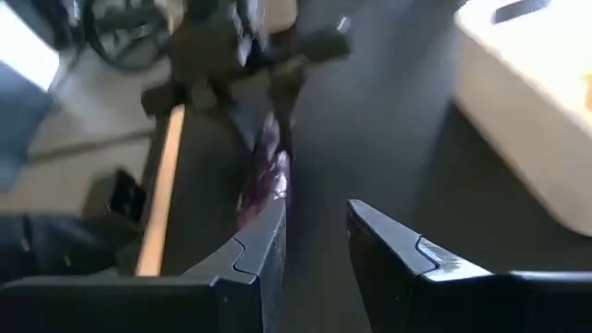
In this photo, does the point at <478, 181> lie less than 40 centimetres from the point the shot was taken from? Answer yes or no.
Yes
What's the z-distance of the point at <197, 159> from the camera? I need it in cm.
Roughly 34.2 centimetres
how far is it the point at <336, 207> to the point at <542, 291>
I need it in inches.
Roughly 9.3 inches
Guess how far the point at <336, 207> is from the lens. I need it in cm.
Roughly 27.0 centimetres
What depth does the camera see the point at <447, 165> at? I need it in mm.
Roughly 270 millimetres
